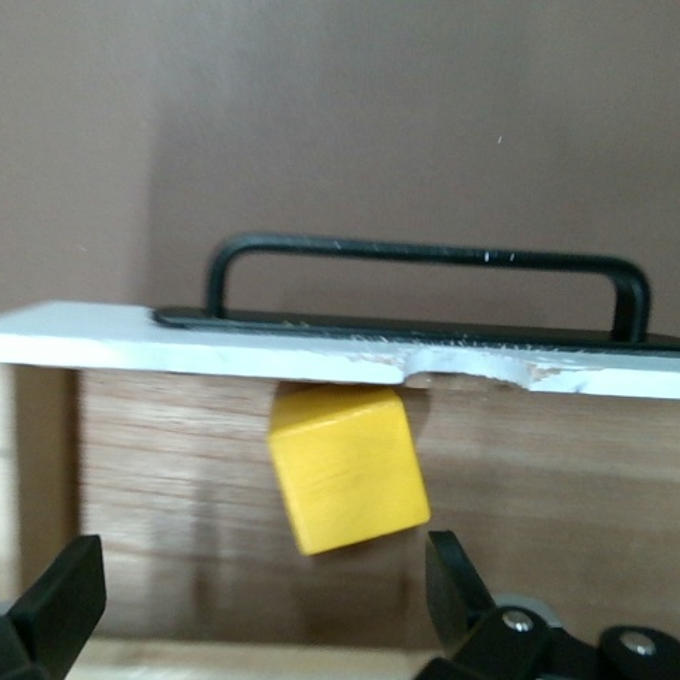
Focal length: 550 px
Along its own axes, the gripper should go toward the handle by 0.135 m right and 0.075 m up.
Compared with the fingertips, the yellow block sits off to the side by 0.025 m right.
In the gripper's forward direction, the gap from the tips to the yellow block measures 0.033 m.
